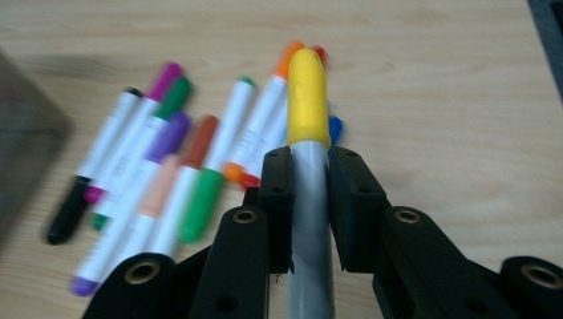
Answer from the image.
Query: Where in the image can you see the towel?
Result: no towel visible
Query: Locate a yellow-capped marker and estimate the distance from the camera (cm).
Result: 306,100, 12.3 centimeters
